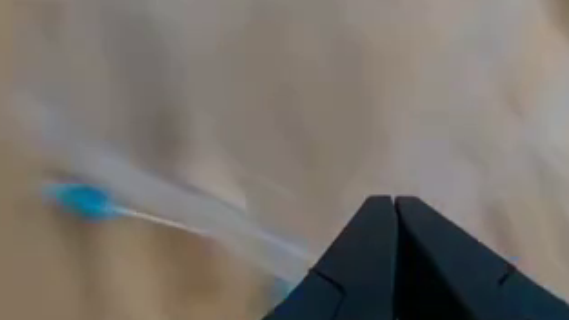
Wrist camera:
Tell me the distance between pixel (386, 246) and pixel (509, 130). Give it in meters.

0.355

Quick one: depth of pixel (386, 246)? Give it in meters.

0.083

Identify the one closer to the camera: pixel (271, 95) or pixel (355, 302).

pixel (355, 302)

